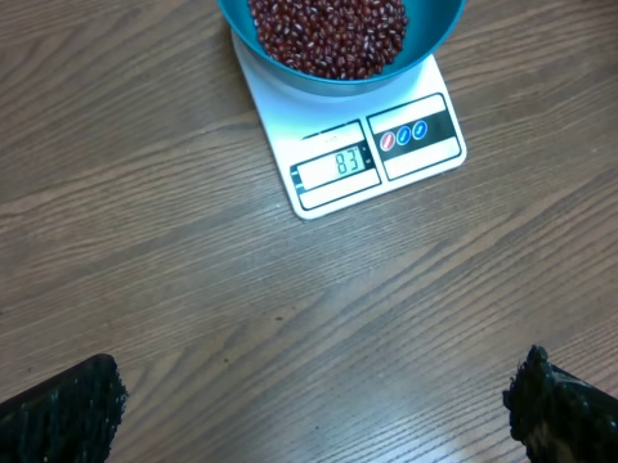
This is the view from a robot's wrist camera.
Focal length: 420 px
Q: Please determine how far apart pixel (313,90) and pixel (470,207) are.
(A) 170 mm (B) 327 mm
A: (A) 170 mm
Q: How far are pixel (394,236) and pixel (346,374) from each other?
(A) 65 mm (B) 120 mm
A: (B) 120 mm
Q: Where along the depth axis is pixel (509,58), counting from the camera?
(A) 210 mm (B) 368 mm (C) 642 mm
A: (B) 368 mm
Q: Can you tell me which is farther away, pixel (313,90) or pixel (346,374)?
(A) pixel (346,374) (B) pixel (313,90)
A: (A) pixel (346,374)
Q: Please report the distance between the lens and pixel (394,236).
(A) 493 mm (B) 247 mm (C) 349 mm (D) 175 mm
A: (C) 349 mm
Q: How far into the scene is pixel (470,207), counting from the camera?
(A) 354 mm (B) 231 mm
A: (A) 354 mm
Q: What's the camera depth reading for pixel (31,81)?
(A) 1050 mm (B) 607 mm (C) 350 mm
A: (C) 350 mm
